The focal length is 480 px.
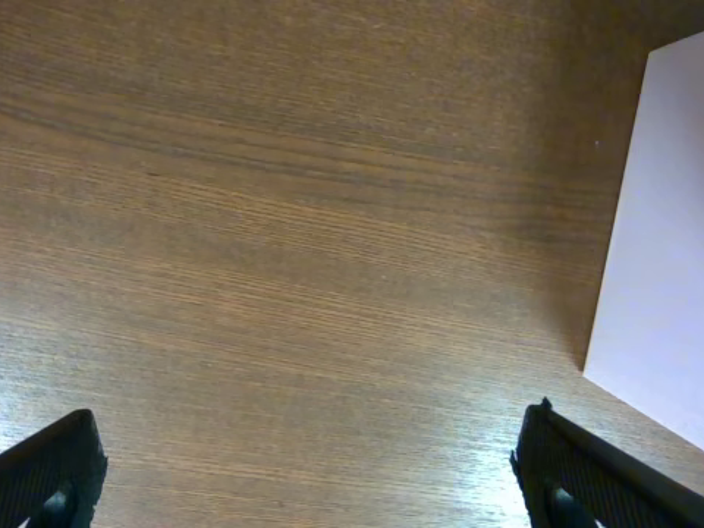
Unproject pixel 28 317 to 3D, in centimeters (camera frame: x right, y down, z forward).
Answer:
(-18.0, 3.0, 24.9)

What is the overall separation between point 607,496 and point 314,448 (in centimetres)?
23.4

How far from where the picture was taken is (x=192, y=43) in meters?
0.241

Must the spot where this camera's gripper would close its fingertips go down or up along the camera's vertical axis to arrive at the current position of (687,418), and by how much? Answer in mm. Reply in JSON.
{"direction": "down", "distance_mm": 36}

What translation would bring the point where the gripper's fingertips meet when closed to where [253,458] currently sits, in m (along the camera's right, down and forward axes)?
(-0.051, 0.082, 0.185)

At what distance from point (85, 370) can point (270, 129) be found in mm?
171

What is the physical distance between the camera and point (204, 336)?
26.5 cm

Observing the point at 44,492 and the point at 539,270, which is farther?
the point at 539,270

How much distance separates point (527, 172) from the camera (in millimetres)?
277

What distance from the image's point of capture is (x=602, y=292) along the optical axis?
292mm

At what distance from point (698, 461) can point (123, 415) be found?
0.361m

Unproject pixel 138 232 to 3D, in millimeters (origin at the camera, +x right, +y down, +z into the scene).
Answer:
(-117, -17, 251)

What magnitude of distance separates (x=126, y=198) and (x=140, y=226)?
0.64 inches

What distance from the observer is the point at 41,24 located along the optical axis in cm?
22.9

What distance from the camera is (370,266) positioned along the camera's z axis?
272 millimetres

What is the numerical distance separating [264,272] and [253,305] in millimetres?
20

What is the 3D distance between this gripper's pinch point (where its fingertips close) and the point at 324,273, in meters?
0.177

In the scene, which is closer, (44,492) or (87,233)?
(44,492)

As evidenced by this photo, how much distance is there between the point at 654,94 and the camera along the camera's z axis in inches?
10.50

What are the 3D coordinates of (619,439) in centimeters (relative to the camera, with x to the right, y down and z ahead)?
(16.8, 11.0, 31.2)

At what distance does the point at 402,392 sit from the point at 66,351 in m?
0.195

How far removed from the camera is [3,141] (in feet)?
0.770

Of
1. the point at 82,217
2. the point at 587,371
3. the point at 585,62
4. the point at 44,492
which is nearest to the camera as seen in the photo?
the point at 44,492

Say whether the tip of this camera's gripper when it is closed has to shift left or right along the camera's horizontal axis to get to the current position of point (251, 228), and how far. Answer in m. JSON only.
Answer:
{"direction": "left", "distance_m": 0.047}

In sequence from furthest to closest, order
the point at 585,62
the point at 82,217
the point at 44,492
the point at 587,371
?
1. the point at 587,371
2. the point at 585,62
3. the point at 82,217
4. the point at 44,492

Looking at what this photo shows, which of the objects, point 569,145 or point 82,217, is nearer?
point 82,217

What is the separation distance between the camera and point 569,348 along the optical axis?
0.973 feet
